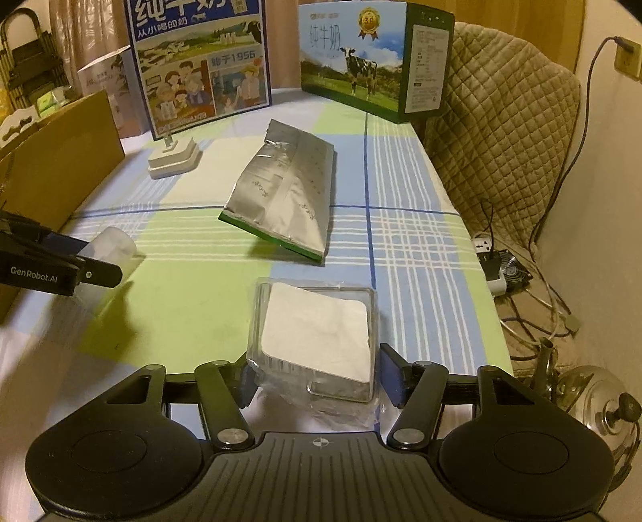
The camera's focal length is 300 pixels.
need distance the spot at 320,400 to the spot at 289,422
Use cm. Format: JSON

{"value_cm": 4.2}

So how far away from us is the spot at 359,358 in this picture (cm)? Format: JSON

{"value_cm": 12.5}

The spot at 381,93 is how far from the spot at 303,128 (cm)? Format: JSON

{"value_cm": 13.9}

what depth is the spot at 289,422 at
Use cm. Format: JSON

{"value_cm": 14.7}

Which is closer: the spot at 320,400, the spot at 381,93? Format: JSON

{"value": "spot at 320,400"}

